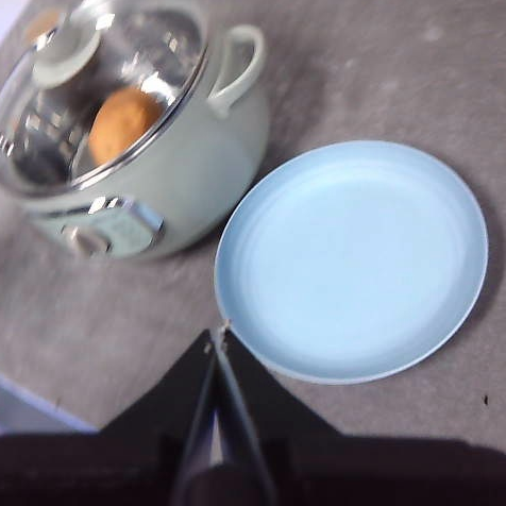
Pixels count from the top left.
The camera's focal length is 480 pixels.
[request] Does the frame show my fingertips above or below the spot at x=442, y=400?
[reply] above
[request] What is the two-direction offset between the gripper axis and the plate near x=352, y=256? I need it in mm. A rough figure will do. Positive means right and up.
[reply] [106, -68]
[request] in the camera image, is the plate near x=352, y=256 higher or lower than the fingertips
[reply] higher
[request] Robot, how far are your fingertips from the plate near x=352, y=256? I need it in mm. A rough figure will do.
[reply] 263
